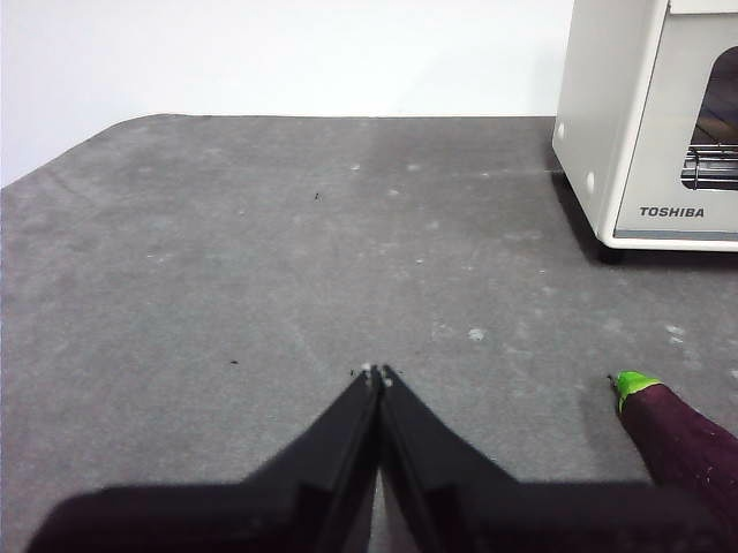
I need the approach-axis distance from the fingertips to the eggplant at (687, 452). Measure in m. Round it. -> approx. 0.08 m
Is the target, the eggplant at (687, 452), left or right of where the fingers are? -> right
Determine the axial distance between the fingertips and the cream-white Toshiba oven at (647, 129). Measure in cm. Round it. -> approx. 23 cm
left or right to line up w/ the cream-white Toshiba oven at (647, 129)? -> right
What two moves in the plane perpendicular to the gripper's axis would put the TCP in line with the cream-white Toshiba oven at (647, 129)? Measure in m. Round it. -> right 0.16 m, up 0.04 m
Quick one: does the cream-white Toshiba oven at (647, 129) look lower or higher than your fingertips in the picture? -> higher
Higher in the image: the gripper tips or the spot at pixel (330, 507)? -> the gripper tips
